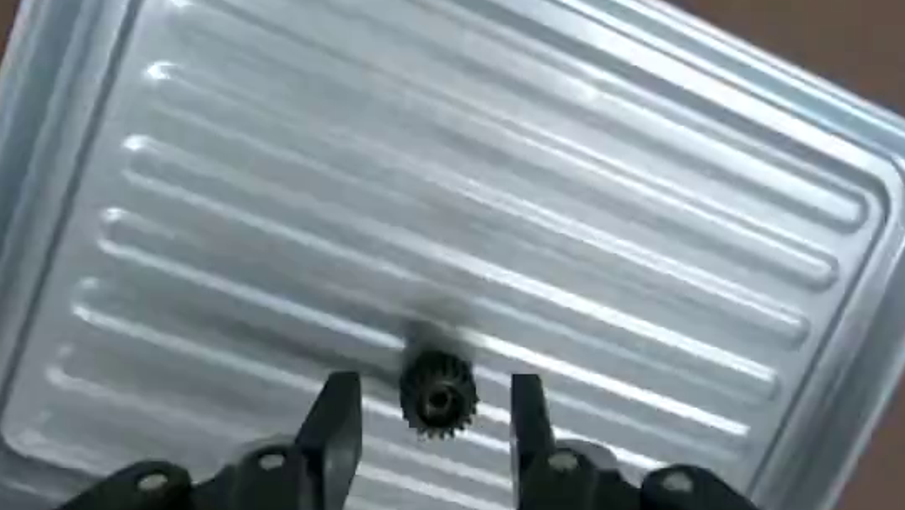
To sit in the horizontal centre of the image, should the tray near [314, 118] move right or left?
Right.

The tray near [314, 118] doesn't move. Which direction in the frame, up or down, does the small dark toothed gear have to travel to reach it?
Up.

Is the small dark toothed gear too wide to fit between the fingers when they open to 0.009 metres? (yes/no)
Yes.

